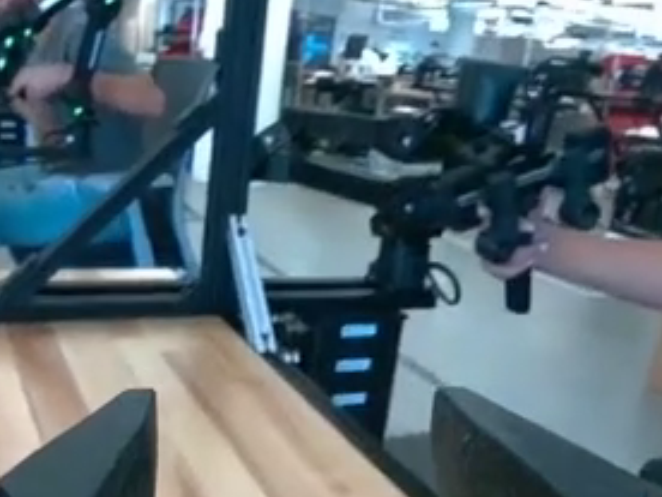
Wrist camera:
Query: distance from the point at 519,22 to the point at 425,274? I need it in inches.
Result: 157.6 inches.
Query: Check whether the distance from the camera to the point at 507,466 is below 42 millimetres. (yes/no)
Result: No.
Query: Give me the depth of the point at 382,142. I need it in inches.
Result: 38.3 inches.
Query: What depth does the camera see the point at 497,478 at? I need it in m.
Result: 0.088 metres.
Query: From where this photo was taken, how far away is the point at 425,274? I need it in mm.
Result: 952 millimetres.
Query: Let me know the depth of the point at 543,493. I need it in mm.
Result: 79 millimetres.
